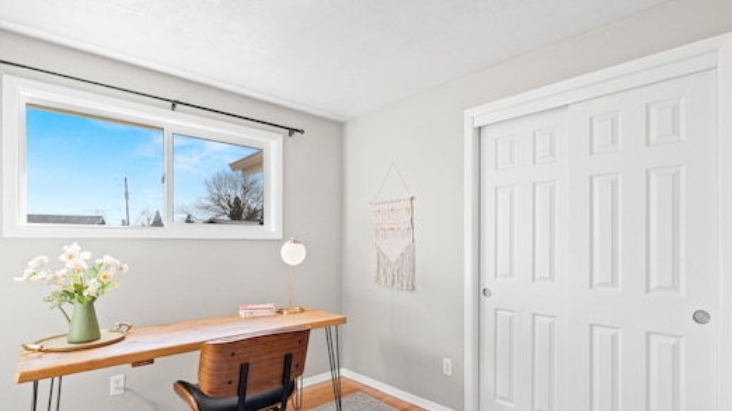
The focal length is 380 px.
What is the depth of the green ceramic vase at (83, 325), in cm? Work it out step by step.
Edges: (83, 303), (83, 343)
Real size ≈ 20.4 cm
Size in the image = 343 − 303 = 40 px
Depth = focal length × real size / size in the image = 380 × 20.4 / 40 = 193.8 cm
